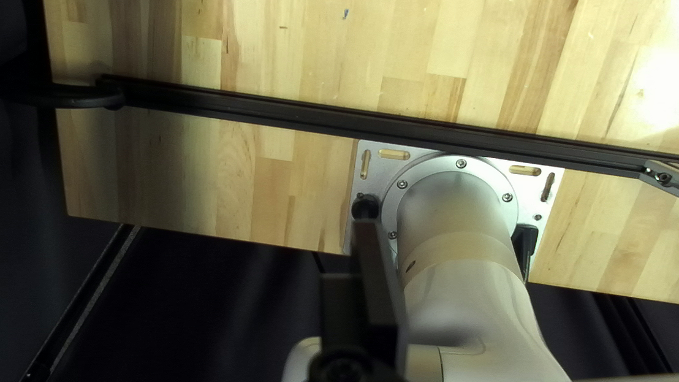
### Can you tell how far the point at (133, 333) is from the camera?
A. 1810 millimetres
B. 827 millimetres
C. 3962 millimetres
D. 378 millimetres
B. 827 millimetres

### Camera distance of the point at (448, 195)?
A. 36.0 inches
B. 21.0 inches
B. 21.0 inches

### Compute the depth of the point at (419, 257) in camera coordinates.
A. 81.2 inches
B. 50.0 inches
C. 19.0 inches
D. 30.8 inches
C. 19.0 inches

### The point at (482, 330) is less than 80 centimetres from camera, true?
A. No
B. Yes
B. Yes

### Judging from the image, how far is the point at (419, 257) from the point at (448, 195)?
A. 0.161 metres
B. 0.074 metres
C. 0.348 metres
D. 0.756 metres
B. 0.074 metres

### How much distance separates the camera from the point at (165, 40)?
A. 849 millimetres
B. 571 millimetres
B. 571 millimetres

